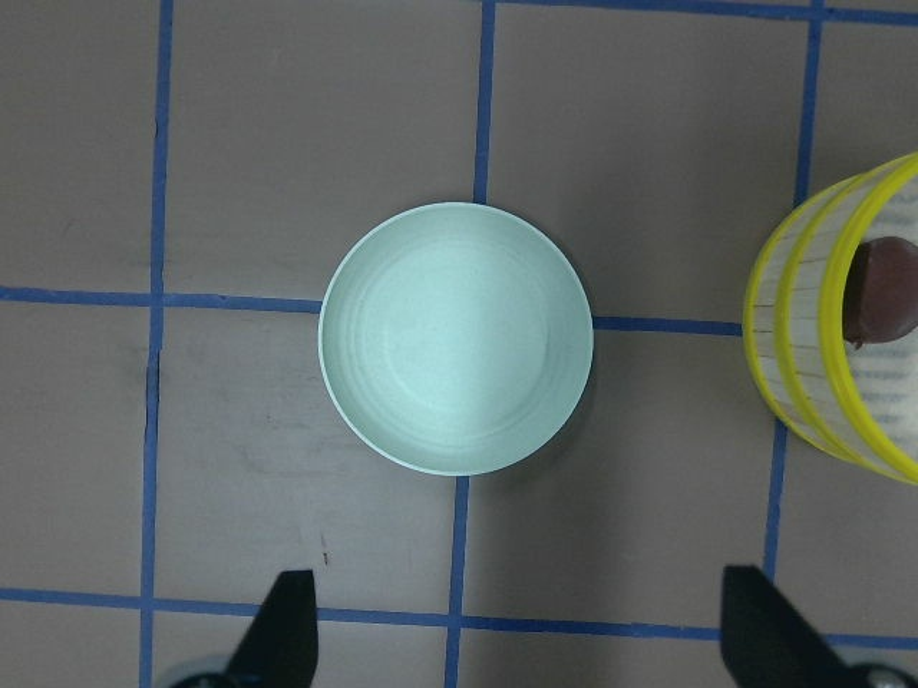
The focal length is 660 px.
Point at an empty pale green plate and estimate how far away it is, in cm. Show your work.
Pixel: (453, 356)
Endpoints: (358, 242), (551, 436)
Span in pixels = sqrt((551 - 358)**2 + (436 - 242)**2) = 274 px
Actual span ~ 20.1 cm
Distance from the camera = focal length * actual span / span in pixels = 660 * 20.1 / 274 = 48.4 cm
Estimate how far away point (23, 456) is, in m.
0.52
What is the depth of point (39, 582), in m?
0.52
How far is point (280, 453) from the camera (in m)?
0.52
